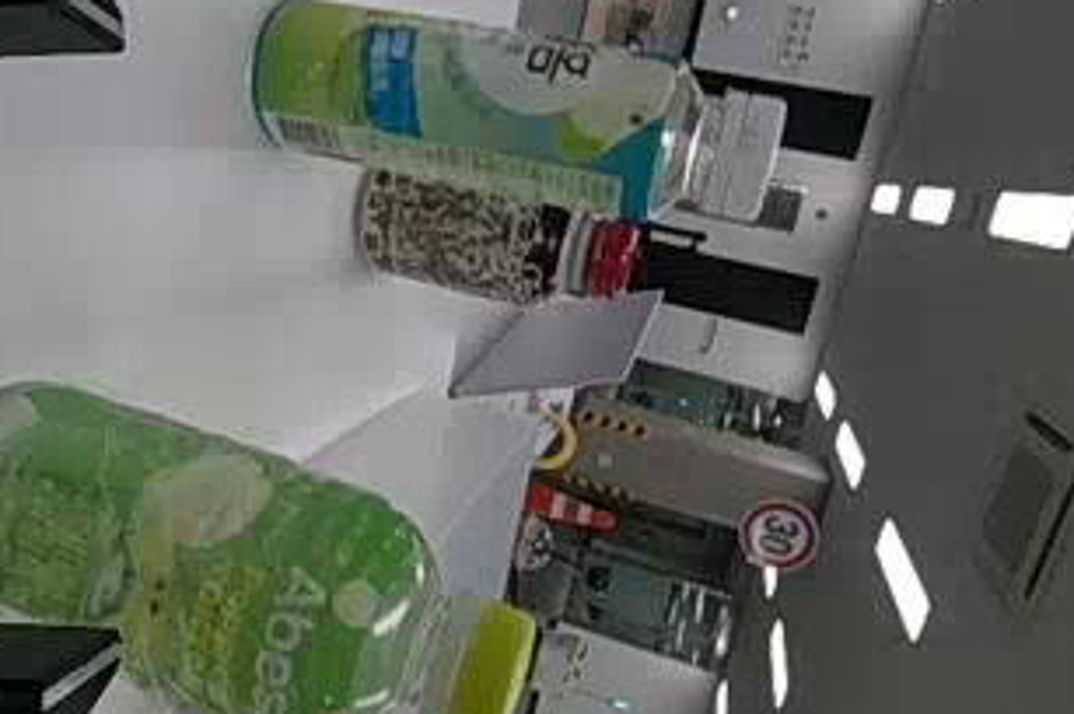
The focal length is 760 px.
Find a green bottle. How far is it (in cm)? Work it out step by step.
Pixel: (92, 516)
Edges: (174, 706), (259, 454)
Size in pixels = sqrt((259 - 174)**2 + (706 - 454)**2) = 266 px
Physical size ~ 5.9 cm
Distance from the camera = focal length * physical size / size in pixels = 760 * 5.9 / 266 = 16.9 cm
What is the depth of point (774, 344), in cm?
823.4
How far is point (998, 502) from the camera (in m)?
3.858
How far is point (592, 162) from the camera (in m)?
0.239
